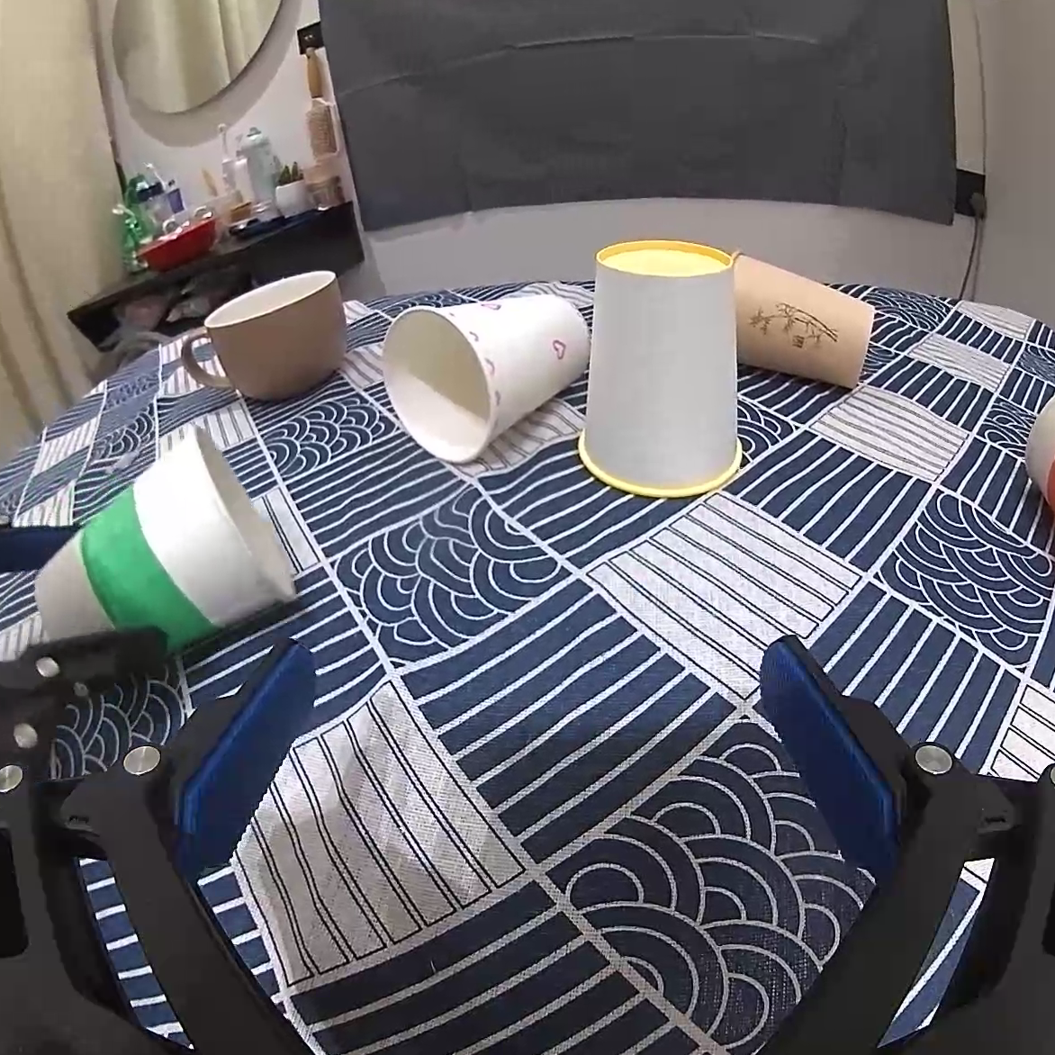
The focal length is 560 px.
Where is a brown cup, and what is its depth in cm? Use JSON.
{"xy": [799, 325], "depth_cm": 26.2}
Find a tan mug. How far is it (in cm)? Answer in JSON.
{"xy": [279, 337], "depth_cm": 32.1}
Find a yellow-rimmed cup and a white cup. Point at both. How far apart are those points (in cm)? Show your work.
Yellow-rimmed cup: at (659, 435), depth: about 21.5 cm
White cup: at (459, 377), depth: about 26.1 cm
Gap across the image: about 9.1 cm
Depth gap = 26.1 - 21.5 = 4.6 cm
Straight-line distance = sqrt(gap across the image^2 + depth gap^2) = sqrt(9.1^2 + 4.6^2) = 10.2 cm
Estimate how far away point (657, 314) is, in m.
0.189
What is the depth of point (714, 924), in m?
0.095
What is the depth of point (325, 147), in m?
0.912
